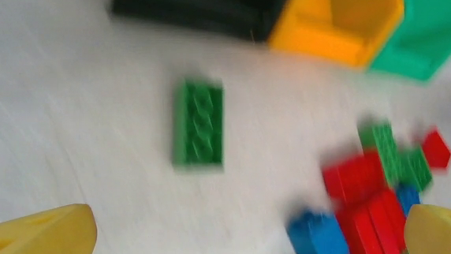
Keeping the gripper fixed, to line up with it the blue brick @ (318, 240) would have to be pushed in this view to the left.
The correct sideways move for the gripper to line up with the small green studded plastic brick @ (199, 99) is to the left.
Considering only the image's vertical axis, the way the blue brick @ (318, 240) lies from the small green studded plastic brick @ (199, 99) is down.
